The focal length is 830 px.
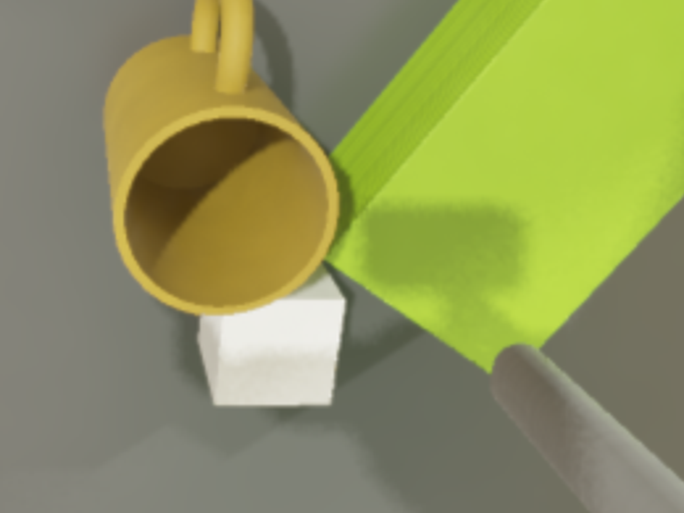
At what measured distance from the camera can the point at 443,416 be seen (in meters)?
0.44

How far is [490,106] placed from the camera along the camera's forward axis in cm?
31.1

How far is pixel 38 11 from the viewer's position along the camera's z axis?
0.29m

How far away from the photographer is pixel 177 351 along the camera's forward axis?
0.38 metres

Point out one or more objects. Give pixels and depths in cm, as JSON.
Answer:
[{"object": "mug", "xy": [214, 180], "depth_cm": 34.4}, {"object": "box", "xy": [553, 117], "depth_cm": 32.0}, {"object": "block", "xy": [277, 348], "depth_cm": 33.8}]
